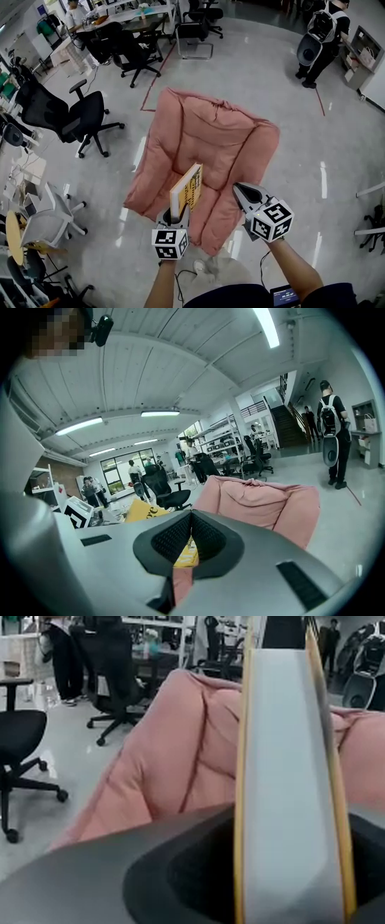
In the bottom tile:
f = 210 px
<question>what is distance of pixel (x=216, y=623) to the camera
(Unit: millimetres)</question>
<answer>2410</answer>
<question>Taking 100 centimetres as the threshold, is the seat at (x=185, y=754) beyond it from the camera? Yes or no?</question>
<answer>no</answer>
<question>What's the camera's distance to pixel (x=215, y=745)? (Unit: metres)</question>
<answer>0.549</answer>
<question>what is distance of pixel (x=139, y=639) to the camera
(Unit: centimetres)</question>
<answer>259.6</answer>
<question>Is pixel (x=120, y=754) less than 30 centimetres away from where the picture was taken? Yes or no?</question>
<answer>no</answer>
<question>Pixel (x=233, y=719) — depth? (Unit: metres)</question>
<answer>0.521</answer>
